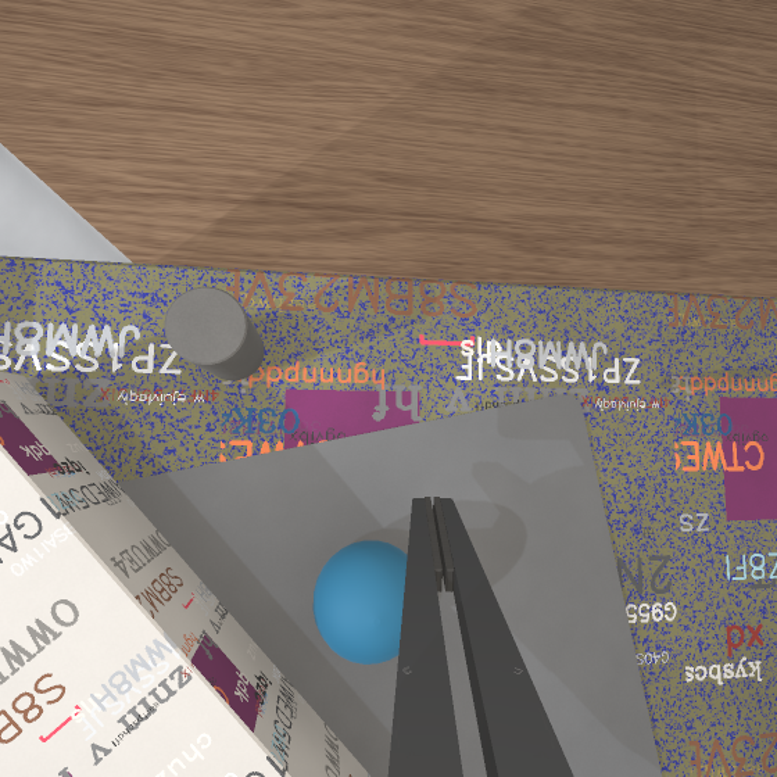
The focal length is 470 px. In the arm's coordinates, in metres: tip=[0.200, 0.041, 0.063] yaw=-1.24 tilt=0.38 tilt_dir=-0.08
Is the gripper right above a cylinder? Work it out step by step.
Cylinder: pixel (214, 333)
Spot straight below the gripper: (385, 474)
Gap right in the image ~ -0.063 m
Gap up in the image ~ 0.050 m
Image right, in the arm's axes = (cos(yaw), sin(yaw)) = (cos(-1.24), sin(-1.24)) = (0.325, -0.946)
Image up, in the arm's axes = (-sin(yaw), cos(yaw)) = (0.946, 0.325)
Move = gap right * image right + gap up * image up = -0.063 * (0.325, -0.946) + 0.050 * (0.946, 0.325) = (0.027, 0.076) m
Goal = tip + move = (0.200, 0.041) + (0.027, 0.076) = (0.227, 0.117) m
Distance to move = sqrt(0.027**2 + 0.076**2) = 0.081 m
Lined up (within 0.02 m)? 0.081 >= 0.02, so no
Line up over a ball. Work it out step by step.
Ball: pixel (362, 601)
Spot straight below the gripper: (385, 474)
Gap right in the image ~ -0.013 m
Gap up in the image ~ -0.039 m
Image right, in the arm's axes = (cos(yaw), sin(yaw)) = (cos(-1.24), sin(-1.24)) = (0.325, -0.946)
Image up, in the arm's axes = (-sin(yaw), cos(yaw)) = (0.946, 0.325)
Move = gap right * image right + gap up * image up = -0.013 * (0.325, -0.946) + (-0.039) * (0.946, 0.325) = (-0.041, 0.000) m
Goal = tip + move = (0.200, 0.041) + (-0.041, 0.000) = (0.159, 0.041) m
Distance to move = sqrt((-0.041)**2 + 0.000**2) = 0.041 m
Lined up to begin with (within 0.02 m)? 0.041 >= 0.02, so no
